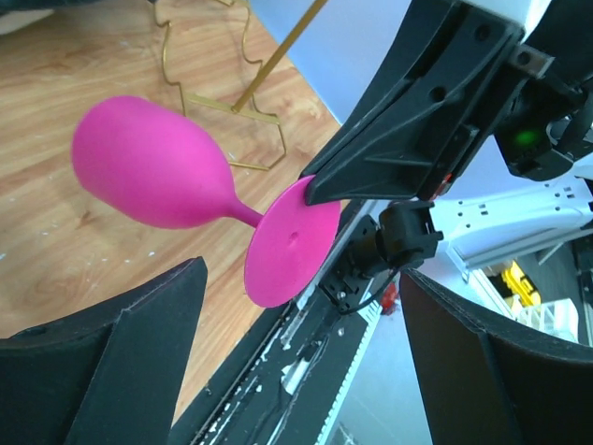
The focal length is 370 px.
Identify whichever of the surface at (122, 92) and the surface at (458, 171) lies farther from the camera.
The surface at (122, 92).
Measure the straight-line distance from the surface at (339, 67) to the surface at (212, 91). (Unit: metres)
Roughly 0.330 meters.
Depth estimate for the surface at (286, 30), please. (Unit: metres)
Roughly 0.775 meters.
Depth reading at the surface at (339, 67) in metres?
Roughly 0.761 meters.
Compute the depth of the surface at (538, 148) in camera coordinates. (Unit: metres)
Roughly 0.268 meters.
